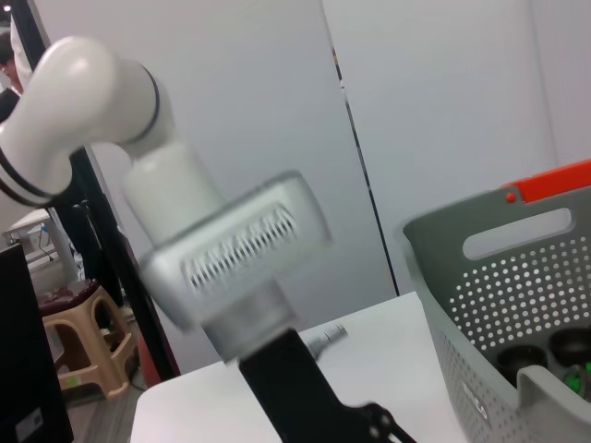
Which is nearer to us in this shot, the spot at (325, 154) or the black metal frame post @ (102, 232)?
The spot at (325, 154).
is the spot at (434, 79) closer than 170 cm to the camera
Yes.
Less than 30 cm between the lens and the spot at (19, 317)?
No.
